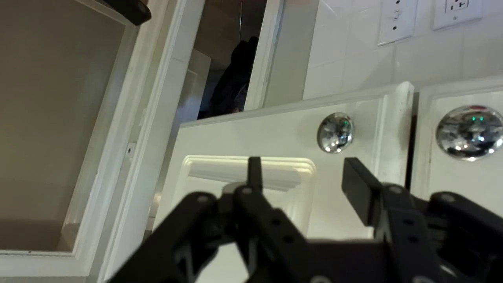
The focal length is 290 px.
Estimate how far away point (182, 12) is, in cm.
175.2
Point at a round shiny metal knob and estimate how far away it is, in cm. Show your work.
Position in the image: (470, 126)
Opposite edges: (469, 105), (469, 160)
Apparent span = 160 - 105 = 55 px
Real span ≈ 3.0 cm
Depth = focal length × real span / apparent span = 290 × 3.0 / 55 = 15.8 cm
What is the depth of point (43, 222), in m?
2.478
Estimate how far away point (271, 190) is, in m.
0.268
